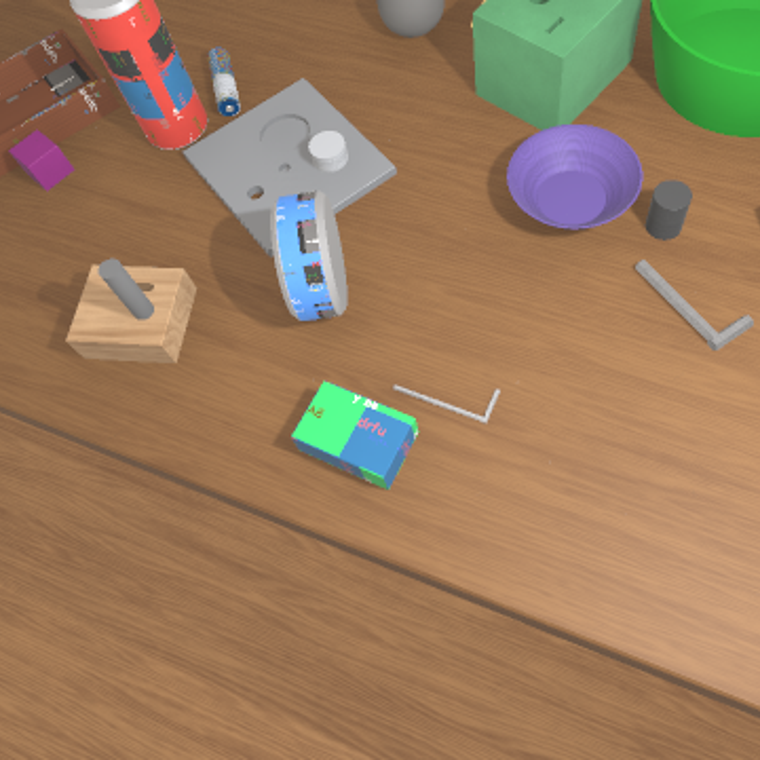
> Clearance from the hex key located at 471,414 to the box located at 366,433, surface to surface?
0.02 m
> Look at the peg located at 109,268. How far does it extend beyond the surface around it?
0.05 m
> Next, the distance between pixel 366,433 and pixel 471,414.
0.07 m
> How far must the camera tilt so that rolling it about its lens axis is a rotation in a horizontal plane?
28°
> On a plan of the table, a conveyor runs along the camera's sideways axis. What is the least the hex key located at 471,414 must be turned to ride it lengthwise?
25°
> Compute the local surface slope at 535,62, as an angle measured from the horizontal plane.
90°
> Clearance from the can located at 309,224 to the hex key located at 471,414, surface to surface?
0.06 m
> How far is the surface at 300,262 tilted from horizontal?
41°
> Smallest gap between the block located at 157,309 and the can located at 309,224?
0.08 m
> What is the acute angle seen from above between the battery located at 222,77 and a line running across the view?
76°
